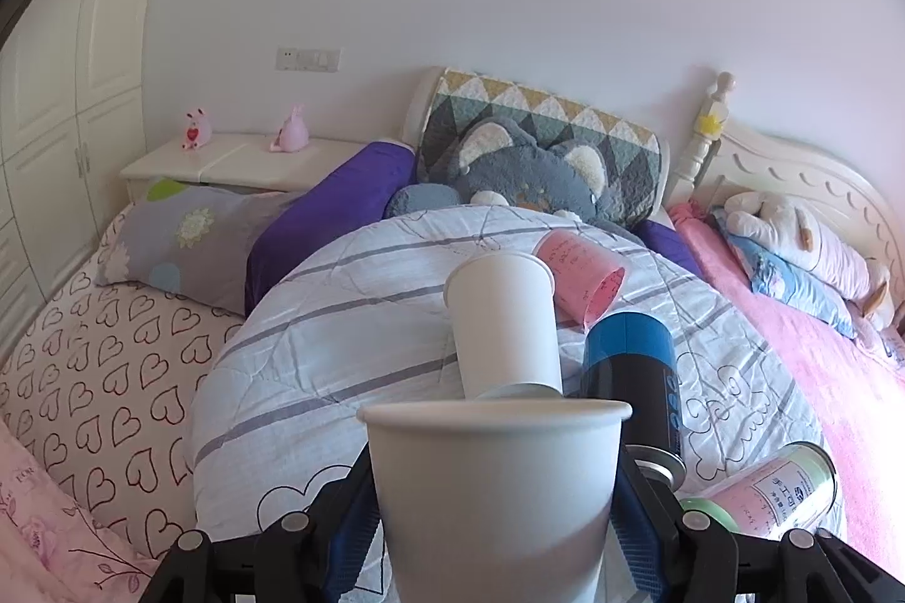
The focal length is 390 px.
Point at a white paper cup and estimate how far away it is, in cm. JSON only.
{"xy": [499, 296], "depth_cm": 21.3}
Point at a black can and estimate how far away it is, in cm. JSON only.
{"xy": [631, 363], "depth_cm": 20.6}
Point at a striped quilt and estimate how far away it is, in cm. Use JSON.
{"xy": [356, 329], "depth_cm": 24.1}
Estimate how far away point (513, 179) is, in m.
0.824
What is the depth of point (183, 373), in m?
0.597
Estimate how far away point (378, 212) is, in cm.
71.7
